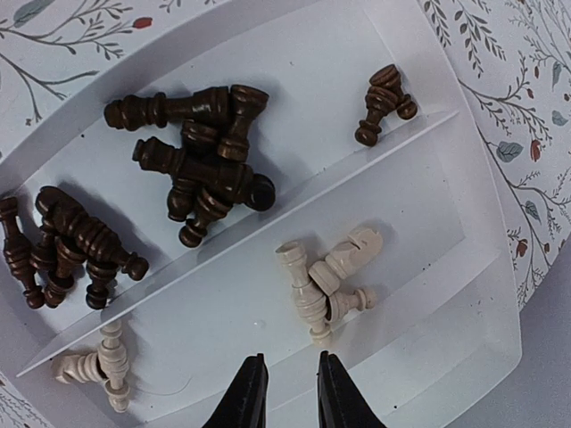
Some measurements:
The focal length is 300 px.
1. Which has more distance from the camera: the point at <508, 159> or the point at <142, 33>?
The point at <508, 159>
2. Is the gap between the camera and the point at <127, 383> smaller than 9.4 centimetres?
No
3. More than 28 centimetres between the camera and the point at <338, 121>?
No
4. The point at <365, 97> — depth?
13.8 centimetres
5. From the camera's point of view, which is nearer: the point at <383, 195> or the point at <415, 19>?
The point at <415, 19>
